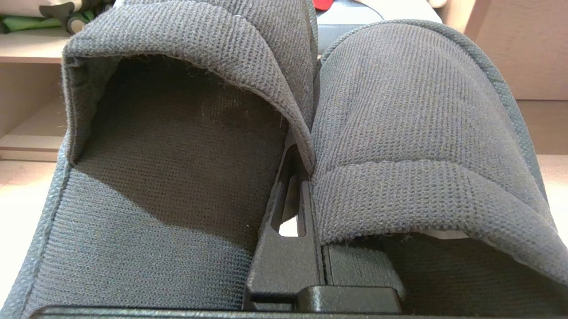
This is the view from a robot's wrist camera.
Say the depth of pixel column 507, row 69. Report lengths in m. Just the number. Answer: 1.28
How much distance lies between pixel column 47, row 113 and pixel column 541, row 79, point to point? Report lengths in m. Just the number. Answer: 2.22
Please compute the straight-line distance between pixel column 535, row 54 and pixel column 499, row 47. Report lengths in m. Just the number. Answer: 0.16
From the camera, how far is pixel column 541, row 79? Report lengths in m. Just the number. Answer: 1.31
